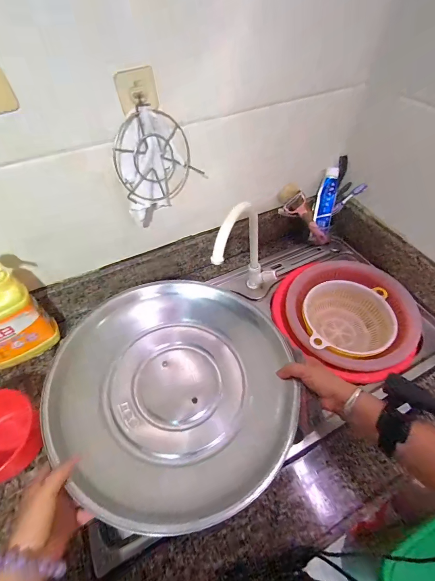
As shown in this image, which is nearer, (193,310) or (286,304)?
(193,310)

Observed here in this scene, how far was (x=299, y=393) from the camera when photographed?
0.463 m

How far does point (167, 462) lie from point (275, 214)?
0.599 meters

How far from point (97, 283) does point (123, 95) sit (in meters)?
0.385

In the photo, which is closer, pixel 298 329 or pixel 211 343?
pixel 211 343

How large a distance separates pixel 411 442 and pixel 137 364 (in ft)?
1.416

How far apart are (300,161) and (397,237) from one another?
0.295 meters

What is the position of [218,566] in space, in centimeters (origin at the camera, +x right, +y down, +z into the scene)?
(0.1, 40.1, 41.0)

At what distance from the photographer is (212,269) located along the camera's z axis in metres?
0.778

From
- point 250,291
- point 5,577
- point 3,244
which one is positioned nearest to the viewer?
point 5,577

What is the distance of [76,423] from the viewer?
43.8 cm

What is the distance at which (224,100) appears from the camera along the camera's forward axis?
57.6cm

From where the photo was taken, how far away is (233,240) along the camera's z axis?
0.766 m

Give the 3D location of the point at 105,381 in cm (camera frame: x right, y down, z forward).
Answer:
(-19.5, 15.8, 48.8)

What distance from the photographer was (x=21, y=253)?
559 mm

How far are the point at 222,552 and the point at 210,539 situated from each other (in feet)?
0.079

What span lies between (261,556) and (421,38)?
2.568ft

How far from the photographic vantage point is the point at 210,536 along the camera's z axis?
0.430 meters

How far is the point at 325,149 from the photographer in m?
0.612

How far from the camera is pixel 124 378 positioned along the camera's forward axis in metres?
0.503

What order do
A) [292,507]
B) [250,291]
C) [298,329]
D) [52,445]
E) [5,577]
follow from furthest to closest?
[250,291], [298,329], [292,507], [52,445], [5,577]

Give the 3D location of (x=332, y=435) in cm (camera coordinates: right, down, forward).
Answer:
(20.7, 26.1, 50.7)

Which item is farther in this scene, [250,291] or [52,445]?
[250,291]
